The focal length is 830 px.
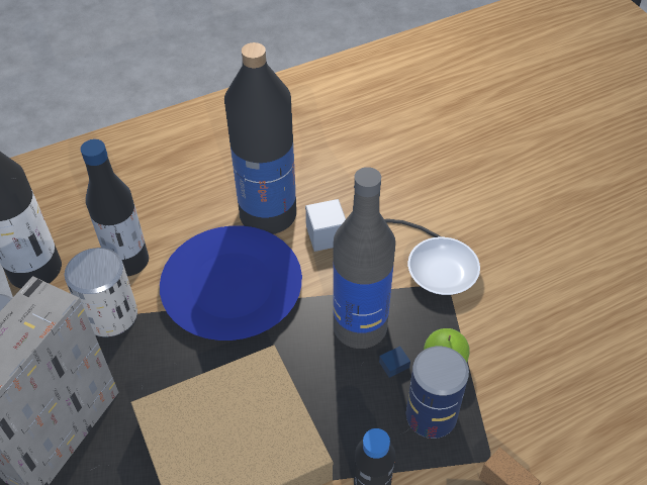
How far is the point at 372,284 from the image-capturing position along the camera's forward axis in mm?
1011

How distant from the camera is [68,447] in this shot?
1.02 meters

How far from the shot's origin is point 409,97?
4.736 feet

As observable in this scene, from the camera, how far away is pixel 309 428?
3.261ft

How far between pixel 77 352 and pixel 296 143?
558mm

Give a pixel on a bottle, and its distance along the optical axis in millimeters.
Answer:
(374,459), 923 millimeters

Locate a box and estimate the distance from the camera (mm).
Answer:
[234,427], 996 mm

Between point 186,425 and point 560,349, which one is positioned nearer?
point 186,425

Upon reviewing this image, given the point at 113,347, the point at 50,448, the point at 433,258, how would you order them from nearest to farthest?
the point at 50,448
the point at 113,347
the point at 433,258

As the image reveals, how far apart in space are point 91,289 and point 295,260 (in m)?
0.29

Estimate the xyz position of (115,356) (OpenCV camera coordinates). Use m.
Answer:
(-0.278, 0.152, 1.123)

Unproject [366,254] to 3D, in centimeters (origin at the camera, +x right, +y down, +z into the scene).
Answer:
(5.1, 1.4, 97.3)

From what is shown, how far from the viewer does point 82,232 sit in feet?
4.12

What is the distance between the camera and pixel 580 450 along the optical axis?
1.03 m

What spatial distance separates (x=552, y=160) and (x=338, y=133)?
1.172 ft

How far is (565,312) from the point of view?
1160 mm

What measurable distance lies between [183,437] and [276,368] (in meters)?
0.14

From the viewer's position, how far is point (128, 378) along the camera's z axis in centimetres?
110.2

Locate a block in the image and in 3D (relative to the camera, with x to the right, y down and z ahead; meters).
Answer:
(394,362), at (0.094, 0.159, 1.093)

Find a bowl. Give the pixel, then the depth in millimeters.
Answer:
(444,266), 1208 millimeters

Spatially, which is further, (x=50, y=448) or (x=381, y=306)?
(x=381, y=306)
